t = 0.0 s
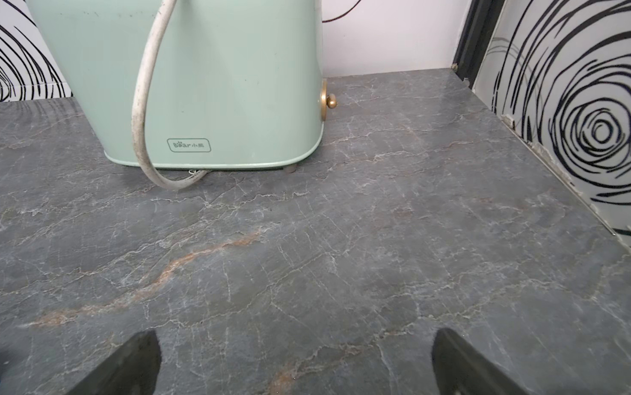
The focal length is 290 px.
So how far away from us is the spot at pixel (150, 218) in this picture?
about 25.1 cm
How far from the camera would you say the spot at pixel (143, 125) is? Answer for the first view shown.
about 16.2 cm
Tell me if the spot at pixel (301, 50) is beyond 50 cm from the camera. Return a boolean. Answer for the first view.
false
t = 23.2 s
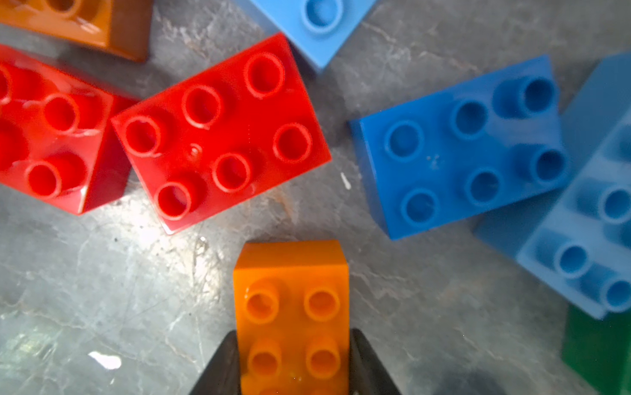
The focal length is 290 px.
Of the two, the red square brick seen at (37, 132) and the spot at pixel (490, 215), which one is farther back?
the spot at pixel (490, 215)
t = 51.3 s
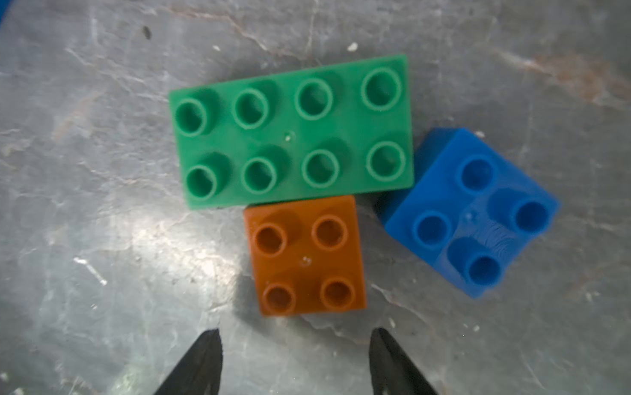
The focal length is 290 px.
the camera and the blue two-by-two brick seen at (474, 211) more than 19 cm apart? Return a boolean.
false
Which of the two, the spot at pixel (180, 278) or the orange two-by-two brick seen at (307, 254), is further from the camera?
the spot at pixel (180, 278)
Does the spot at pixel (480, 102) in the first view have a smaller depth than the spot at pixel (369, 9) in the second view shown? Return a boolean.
false
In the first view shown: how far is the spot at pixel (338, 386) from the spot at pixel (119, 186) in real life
about 26.2 cm
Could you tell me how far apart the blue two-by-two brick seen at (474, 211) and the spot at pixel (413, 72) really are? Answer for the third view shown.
about 4.2 cm
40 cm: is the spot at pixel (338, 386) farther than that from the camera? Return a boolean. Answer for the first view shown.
false
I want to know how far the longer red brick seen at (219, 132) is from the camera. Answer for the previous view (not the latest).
about 7.0 cm
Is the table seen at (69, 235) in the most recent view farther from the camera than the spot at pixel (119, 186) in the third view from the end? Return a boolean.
false
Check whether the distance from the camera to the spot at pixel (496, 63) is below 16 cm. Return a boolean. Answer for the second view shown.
true
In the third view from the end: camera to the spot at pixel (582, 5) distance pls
about 30.4 cm
